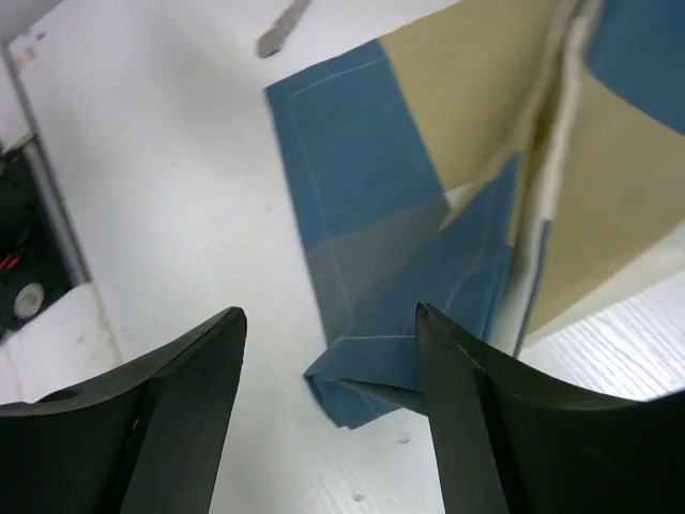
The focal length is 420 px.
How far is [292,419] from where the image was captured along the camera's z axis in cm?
28.7

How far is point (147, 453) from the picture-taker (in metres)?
0.076

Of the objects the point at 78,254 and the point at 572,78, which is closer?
the point at 572,78

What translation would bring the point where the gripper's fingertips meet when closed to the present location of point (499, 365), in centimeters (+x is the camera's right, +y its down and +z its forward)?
(3.8, 0.3, -6.0)

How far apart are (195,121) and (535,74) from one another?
0.294m

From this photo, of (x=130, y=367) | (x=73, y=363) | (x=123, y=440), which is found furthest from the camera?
(x=73, y=363)

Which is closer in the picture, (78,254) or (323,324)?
(323,324)

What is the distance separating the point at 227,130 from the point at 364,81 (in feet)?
0.425

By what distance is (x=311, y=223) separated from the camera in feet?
1.076

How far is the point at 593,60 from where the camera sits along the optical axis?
0.983ft

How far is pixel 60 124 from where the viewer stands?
0.451 m

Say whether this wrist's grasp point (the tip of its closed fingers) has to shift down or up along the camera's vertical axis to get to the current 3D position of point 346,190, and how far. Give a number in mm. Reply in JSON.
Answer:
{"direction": "up", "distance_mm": 73}

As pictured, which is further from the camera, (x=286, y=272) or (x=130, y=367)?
(x=286, y=272)

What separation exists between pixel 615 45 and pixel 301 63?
24.8 centimetres

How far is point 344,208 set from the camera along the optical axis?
1.061 ft

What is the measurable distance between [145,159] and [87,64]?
0.172 meters

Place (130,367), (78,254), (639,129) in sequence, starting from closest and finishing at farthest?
(130,367) → (639,129) → (78,254)

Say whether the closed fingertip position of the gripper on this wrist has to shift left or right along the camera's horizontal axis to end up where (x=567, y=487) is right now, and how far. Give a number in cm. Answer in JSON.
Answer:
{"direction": "right", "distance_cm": 3.4}

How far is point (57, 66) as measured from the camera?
1.587ft

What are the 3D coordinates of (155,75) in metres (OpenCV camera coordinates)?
(-0.194, -0.190, 0.431)

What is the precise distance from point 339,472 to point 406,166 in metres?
0.218

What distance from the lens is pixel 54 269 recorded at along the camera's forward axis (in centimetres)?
38.2

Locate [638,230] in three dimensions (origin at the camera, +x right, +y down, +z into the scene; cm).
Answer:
(18.3, -1.8, 26.0)

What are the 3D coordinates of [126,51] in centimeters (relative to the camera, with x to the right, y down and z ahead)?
(-23.8, -22.7, 45.6)

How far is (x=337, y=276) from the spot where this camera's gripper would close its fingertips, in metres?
0.160

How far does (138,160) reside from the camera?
15.81 inches

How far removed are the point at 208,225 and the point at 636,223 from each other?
312mm
